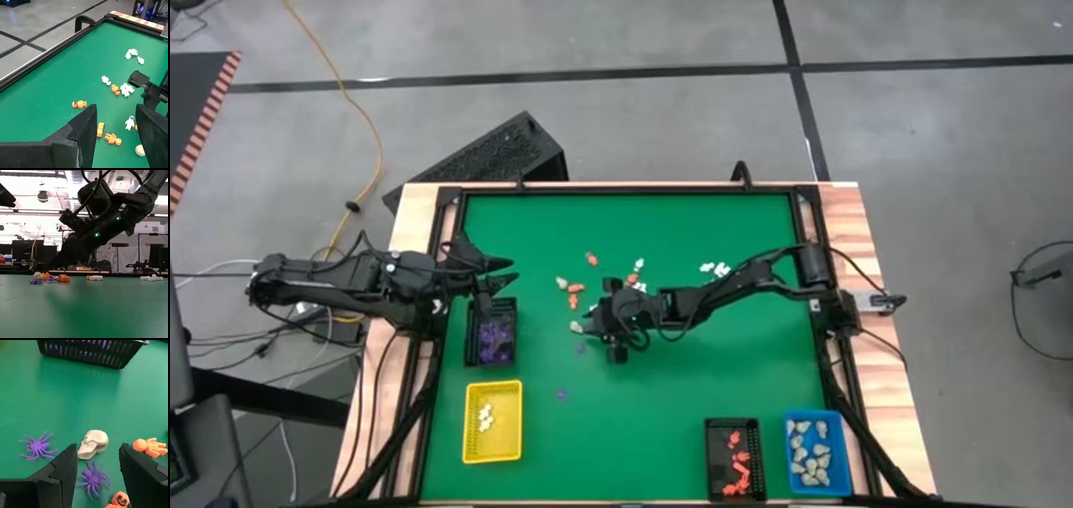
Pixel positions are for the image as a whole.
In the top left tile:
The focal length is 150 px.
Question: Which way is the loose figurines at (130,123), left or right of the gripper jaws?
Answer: Right

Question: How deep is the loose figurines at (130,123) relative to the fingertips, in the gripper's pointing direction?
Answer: 8.2 in

